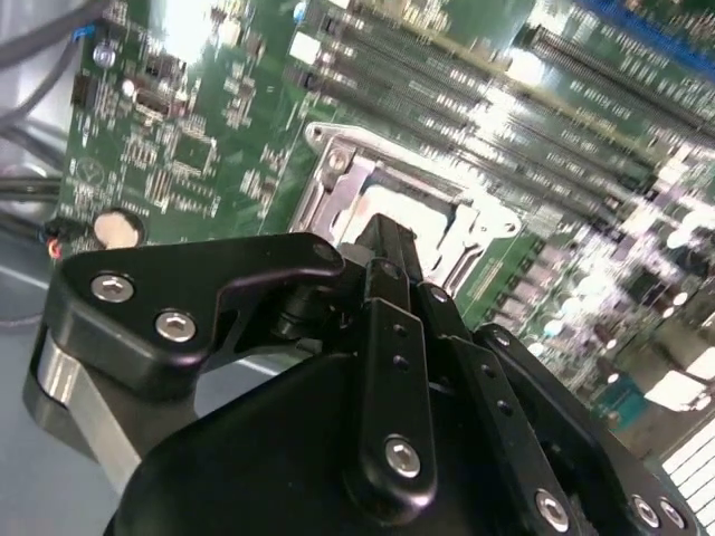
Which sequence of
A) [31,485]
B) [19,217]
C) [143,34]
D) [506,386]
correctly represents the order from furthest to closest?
[19,217] > [143,34] > [31,485] > [506,386]

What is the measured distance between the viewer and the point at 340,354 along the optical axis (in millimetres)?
88

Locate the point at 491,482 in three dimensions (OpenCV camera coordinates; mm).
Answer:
(22, 35, 71)

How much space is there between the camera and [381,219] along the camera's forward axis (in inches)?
6.07

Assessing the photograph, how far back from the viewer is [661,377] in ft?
0.660

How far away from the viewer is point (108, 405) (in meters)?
0.065

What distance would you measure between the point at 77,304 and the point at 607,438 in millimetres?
105

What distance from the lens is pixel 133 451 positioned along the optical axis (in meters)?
0.061

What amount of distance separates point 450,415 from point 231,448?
0.044 m

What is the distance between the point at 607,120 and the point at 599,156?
0.049 ft

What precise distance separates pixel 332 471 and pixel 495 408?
3.6cm

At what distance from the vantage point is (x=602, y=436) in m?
0.094

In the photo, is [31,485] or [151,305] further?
[31,485]

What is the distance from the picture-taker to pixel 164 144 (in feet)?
0.624

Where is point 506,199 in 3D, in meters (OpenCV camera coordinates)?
(0.067, -0.029, 0.195)

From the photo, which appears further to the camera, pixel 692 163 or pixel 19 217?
pixel 19 217

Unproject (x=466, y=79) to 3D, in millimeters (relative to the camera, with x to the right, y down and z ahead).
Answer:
(44, -73, 173)

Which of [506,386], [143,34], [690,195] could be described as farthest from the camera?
[690,195]

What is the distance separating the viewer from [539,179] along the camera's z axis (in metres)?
0.190

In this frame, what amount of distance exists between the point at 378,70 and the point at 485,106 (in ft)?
0.149

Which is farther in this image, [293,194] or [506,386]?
[293,194]

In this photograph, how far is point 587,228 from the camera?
0.656ft

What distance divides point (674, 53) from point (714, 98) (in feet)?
0.093
